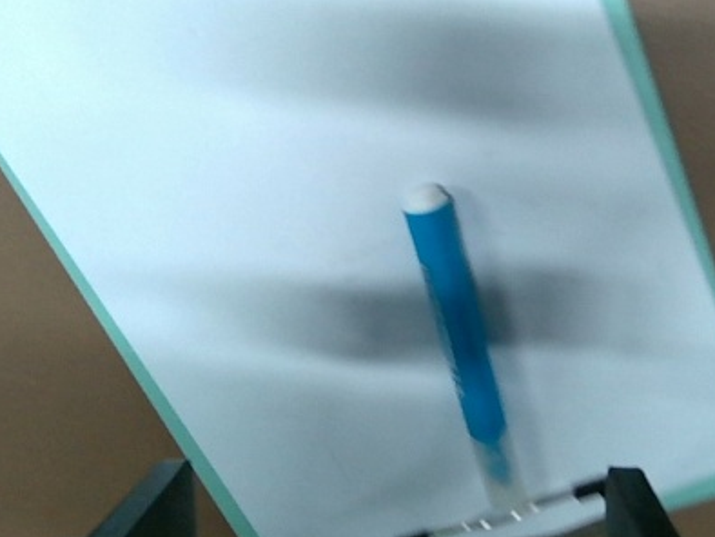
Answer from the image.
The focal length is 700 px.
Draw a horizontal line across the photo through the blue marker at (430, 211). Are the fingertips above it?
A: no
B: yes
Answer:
A: no
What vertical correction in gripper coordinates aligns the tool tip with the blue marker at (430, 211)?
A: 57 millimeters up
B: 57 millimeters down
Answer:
A: 57 millimeters up
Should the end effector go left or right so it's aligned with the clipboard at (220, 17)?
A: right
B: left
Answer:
B: left
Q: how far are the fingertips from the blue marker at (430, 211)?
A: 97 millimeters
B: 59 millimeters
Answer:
A: 97 millimeters
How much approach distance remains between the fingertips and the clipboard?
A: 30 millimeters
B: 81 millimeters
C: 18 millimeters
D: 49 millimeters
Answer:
B: 81 millimeters
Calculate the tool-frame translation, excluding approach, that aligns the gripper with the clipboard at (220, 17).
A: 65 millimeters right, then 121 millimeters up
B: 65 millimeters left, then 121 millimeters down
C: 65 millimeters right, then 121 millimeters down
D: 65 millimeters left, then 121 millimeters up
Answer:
D: 65 millimeters left, then 121 millimeters up
